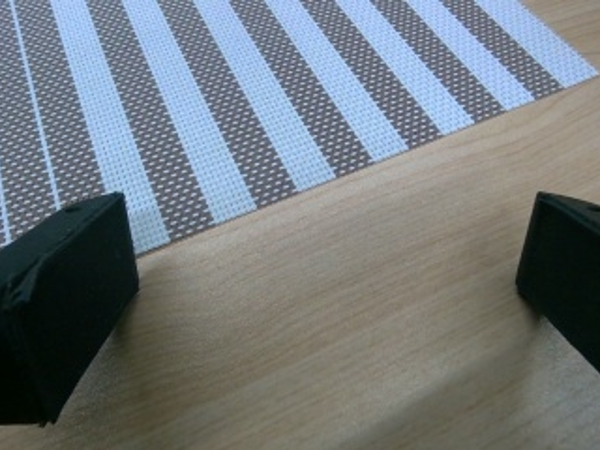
* **straight-line distance the spot at [4, 184] to the spot at [147, 347] (centimeters):** 6.3
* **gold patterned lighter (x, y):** Not visible.
* **the striped placemat at [235, 104] depth (from camera) (centimeters):** 12.3
* **the spot at [520, 366] depth estimate (centimeters):** 8.9
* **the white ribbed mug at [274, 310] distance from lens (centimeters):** Not in this picture.
